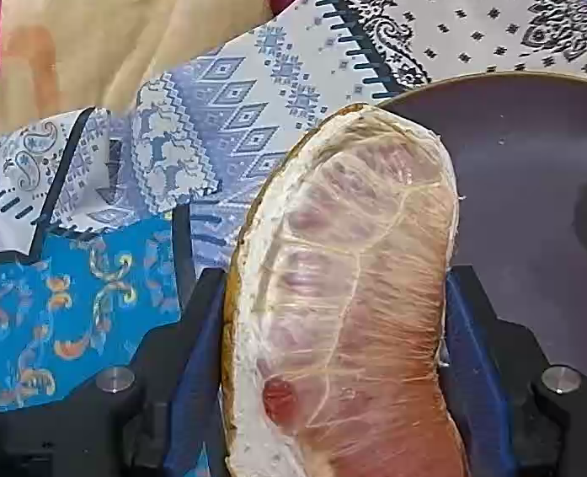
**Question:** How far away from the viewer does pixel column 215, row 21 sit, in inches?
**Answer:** 11.8 inches

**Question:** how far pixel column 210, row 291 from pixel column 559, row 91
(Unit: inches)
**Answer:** 6.0 inches

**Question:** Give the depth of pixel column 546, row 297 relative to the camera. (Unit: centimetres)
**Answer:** 15.2 centimetres

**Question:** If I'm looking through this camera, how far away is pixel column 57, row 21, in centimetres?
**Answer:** 32.9 centimetres

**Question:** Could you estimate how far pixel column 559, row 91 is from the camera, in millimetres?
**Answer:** 175 millimetres

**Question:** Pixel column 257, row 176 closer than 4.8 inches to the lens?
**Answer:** No

